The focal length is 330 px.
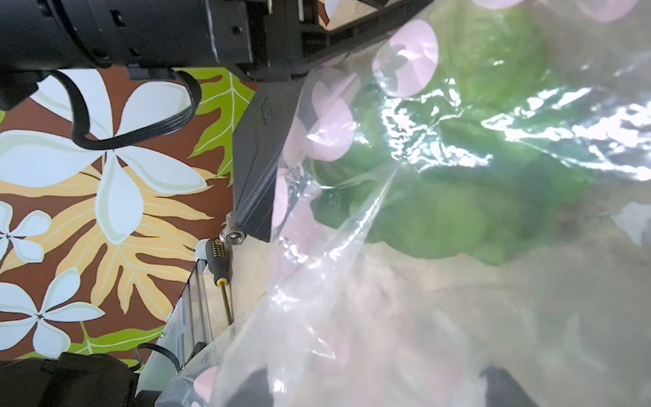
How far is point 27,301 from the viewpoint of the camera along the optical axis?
578 mm

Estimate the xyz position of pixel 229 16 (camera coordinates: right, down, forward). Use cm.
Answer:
(-3.5, -6.5, 12.9)

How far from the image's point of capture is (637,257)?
118mm

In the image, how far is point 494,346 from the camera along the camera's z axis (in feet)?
0.509

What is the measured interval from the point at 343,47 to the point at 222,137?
504 millimetres

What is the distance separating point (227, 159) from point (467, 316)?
0.538 metres

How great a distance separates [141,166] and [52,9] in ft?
1.571

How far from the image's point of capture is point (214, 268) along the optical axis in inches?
19.94

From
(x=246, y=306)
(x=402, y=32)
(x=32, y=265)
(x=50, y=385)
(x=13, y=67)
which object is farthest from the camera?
(x=32, y=265)

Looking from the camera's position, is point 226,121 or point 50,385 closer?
point 50,385

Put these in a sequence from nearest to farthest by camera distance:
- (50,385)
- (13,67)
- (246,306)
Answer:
1. (13,67)
2. (50,385)
3. (246,306)

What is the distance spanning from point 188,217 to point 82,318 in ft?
0.726

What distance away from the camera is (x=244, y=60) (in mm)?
137

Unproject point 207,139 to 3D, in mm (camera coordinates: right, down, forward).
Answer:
(-197, -104, 606)

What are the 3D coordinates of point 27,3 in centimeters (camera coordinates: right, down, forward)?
(-10.8, -6.9, 13.9)

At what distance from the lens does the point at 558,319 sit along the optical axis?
0.443 ft

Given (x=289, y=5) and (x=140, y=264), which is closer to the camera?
(x=289, y=5)

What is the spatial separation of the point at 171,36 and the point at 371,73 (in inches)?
3.35

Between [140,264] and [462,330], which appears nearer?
[462,330]

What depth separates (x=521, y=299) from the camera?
15.1cm

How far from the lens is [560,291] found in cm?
13.8

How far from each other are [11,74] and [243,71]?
10.3cm

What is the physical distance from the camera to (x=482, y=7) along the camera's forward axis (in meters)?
0.112
